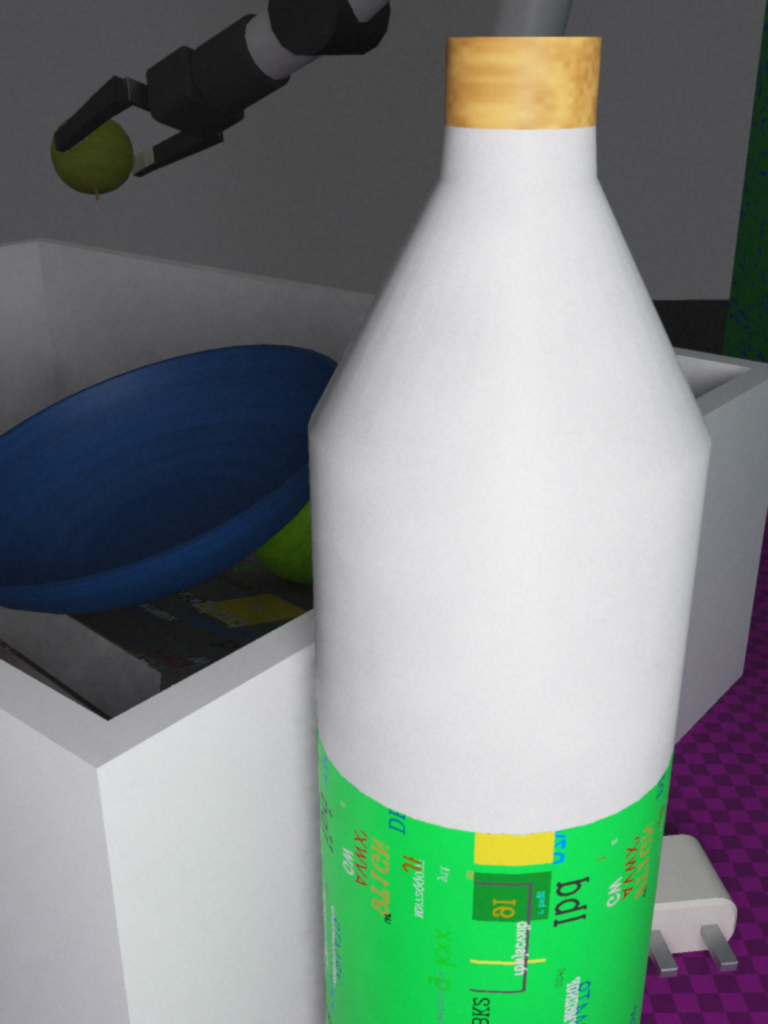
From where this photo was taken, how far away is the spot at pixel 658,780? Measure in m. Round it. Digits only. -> 0.25
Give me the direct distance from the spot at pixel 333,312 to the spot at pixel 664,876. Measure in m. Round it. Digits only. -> 0.40
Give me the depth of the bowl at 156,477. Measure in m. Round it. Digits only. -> 0.51
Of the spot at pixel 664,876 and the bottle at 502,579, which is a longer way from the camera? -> spot at pixel 664,876
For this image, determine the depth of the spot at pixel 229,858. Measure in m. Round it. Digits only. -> 0.28
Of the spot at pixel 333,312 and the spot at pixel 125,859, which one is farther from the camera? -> spot at pixel 333,312
